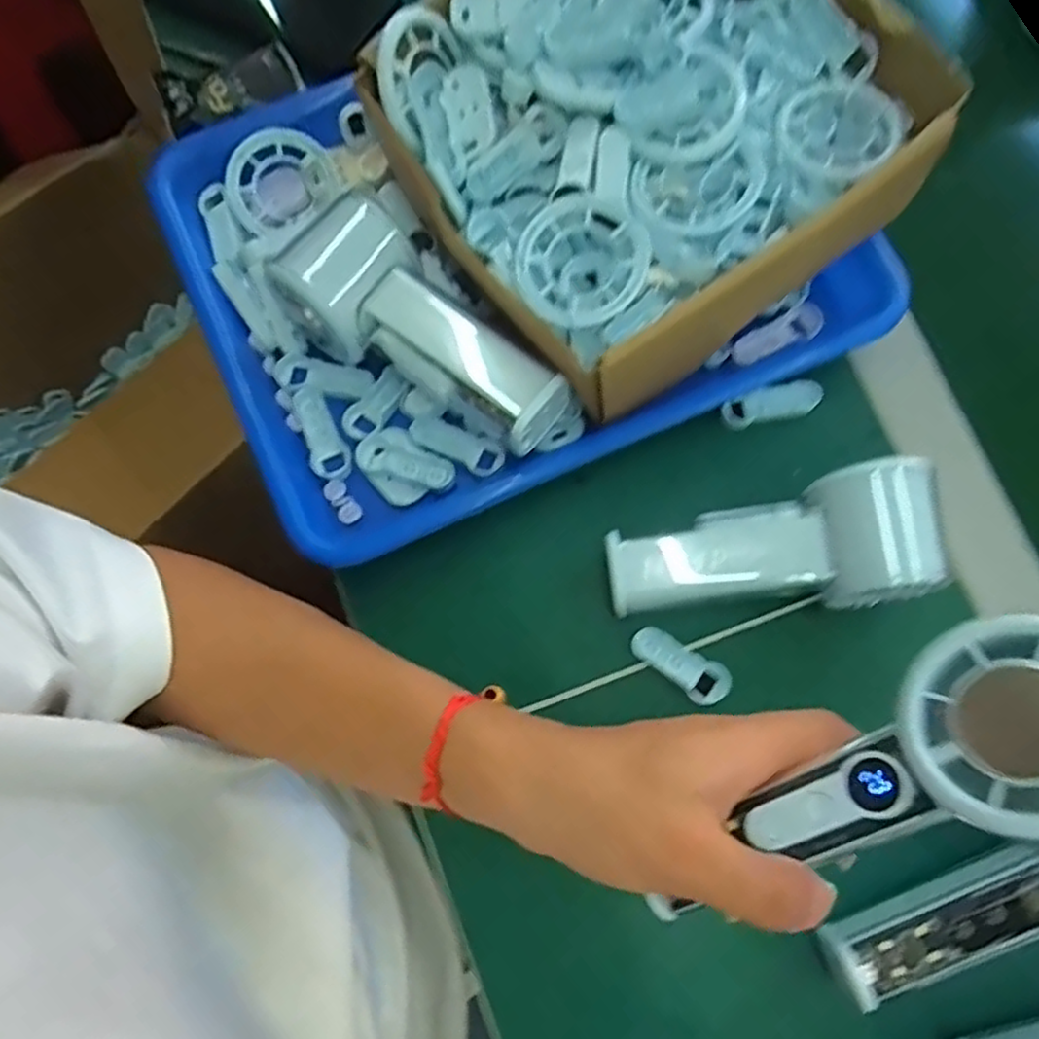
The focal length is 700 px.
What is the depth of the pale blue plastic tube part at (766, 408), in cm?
36.9
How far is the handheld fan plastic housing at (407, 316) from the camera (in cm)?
34.5
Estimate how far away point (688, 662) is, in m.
0.342
